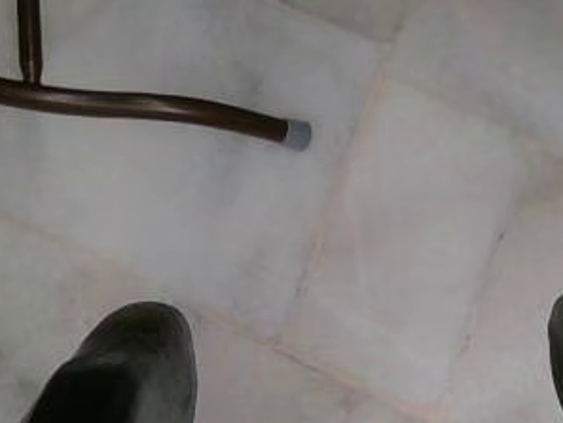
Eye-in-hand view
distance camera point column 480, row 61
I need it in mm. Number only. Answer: 698
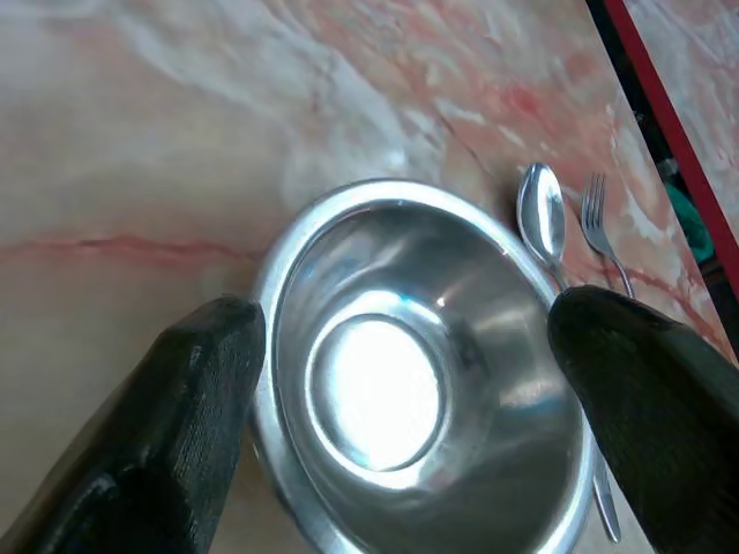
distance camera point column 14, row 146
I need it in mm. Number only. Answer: 137
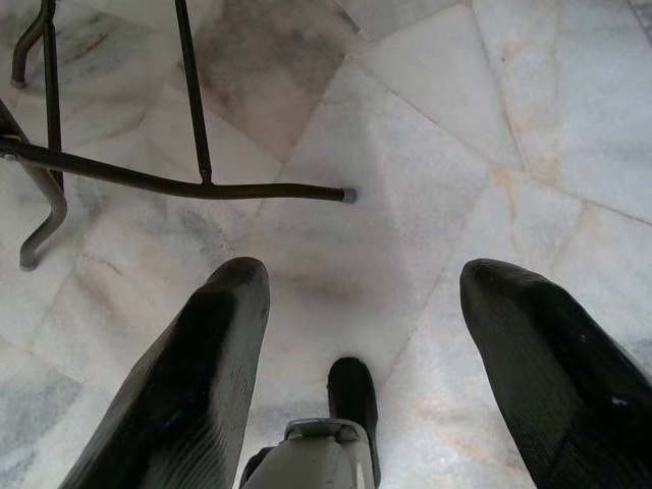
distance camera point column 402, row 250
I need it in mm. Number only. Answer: 676
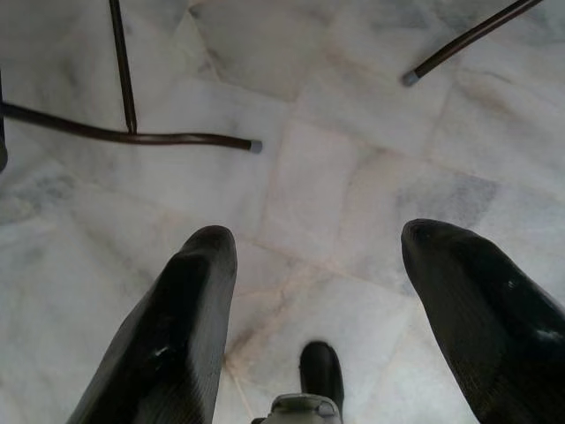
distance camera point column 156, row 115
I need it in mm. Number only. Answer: 792
